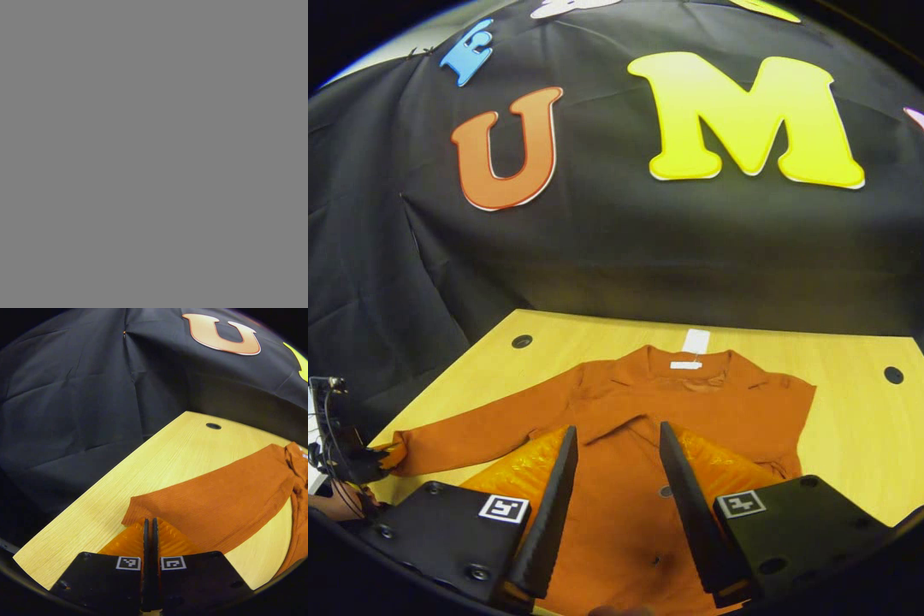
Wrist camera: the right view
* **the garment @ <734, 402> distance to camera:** 369 millimeters
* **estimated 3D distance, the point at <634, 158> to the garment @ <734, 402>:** 483 millimeters
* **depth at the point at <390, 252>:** 607 millimeters
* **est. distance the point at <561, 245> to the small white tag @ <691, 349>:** 366 millimeters
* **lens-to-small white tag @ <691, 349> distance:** 550 millimeters
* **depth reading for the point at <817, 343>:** 480 millimeters
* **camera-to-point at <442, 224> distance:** 606 millimeters
